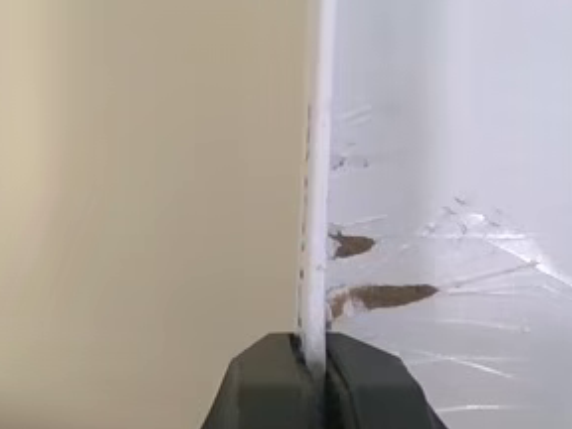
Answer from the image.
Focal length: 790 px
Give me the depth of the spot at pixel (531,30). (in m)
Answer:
0.143 m
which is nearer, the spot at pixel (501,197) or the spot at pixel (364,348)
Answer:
The spot at pixel (364,348)
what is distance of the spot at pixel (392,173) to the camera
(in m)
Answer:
0.132 m
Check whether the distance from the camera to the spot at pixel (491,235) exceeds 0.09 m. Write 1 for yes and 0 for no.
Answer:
1
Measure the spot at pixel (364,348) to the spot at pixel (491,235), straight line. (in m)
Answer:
0.053 m
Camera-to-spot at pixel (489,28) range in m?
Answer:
0.142 m
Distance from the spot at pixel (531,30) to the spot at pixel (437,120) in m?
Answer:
0.024 m
